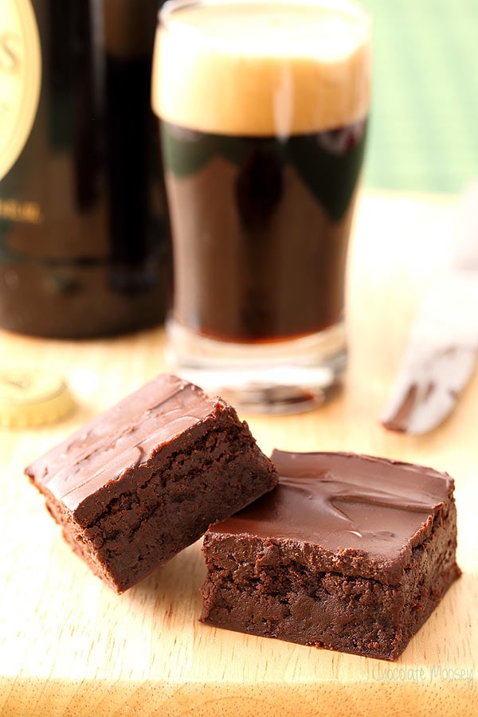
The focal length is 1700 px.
> Give me the width of the brownie located at 336,554, please. Give it in centimeters. Leave out the unit.
5
> wondering how long the glass base is
Give it in centimeters. Leave out the unit.
5
> What is the length of the glossy chocolate frosting located at 346,510 at its widest or tallest, whichever is longer? Give it in centimeters. Leave out the unit.
6
> Depth check: which is nearer the camera, the glass base or the brownie located at 336,554?
brownie
> What's the spatial distance between the brownie located at 336,554 and the glass base located at 261,368? Give it in centimeters. Leave out the unit.
13
